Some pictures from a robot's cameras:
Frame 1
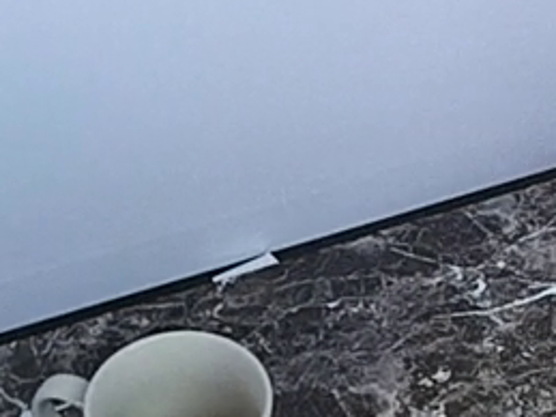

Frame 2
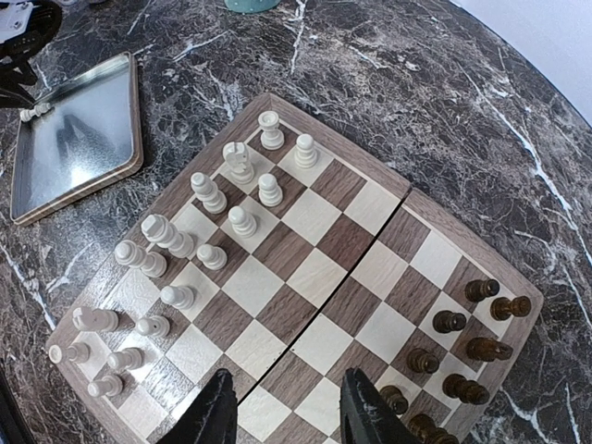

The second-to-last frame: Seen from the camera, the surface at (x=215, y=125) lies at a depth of 59 cm.
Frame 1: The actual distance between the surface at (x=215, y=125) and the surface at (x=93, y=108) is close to 10 cm.
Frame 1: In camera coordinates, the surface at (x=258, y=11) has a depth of 55 cm.
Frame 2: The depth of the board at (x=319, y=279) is 20 cm.
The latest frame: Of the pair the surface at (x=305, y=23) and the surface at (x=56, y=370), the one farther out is the surface at (x=305, y=23).
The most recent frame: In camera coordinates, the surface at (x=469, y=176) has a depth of 25 cm.
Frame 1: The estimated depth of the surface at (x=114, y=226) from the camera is 60 cm.
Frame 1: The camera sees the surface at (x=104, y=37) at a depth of 51 cm.
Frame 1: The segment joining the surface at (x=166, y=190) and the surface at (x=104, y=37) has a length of 14 cm.
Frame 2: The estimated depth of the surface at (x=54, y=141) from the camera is 28 cm.
